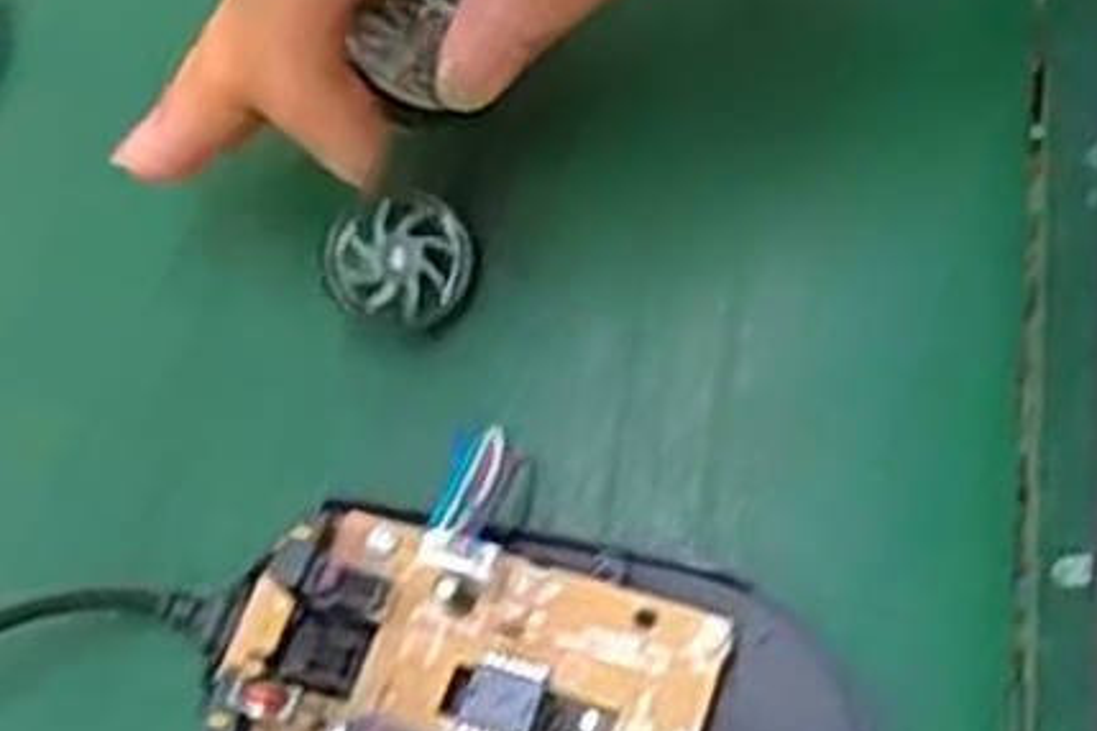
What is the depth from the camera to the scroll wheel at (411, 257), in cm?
30.7
